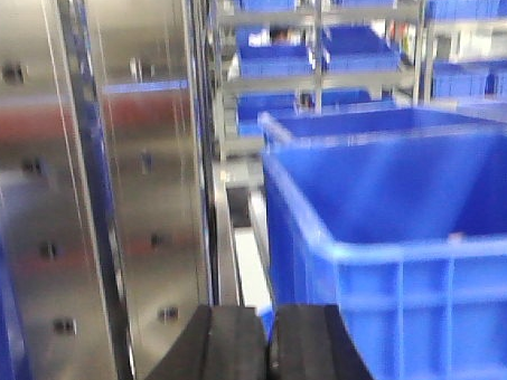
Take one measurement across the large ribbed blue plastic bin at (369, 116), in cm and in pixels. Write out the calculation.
True span ≈ 6.3 cm
Edge pixels: (368, 104), (371, 133)
Apparent span = √((371 − 368)² + (133 − 104)²) = 29 px
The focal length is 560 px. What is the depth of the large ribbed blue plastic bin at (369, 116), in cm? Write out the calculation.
Depth = focal length × true span ÷ apparent span = 560 × 6.3 ÷ 29 = 121.7 cm
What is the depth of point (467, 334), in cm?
30.7
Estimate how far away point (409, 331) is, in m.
0.304
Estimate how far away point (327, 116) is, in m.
1.123
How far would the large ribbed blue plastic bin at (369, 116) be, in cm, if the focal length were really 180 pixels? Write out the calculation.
Depth = focal length × true span ÷ apparent span = 180 × 6.3 ÷ 29 = 39.1 cm
